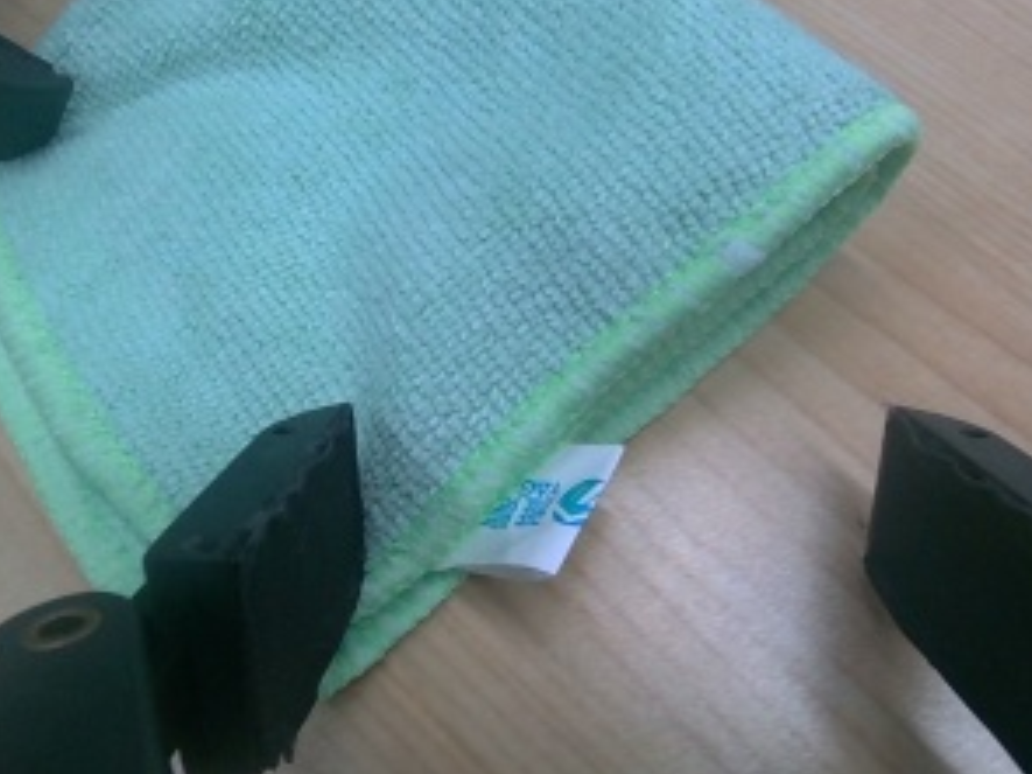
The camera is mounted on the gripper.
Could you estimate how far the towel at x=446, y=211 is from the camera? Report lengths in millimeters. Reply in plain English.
The towel at x=446, y=211 has a depth from the camera of 100 millimeters.
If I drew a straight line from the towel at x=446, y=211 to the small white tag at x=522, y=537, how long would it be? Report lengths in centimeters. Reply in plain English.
A string stretched from the towel at x=446, y=211 to the small white tag at x=522, y=537 would measure 4.4 centimeters.
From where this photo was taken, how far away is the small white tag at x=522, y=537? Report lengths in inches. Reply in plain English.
In camera coordinates, the small white tag at x=522, y=537 has a depth of 3.4 inches.
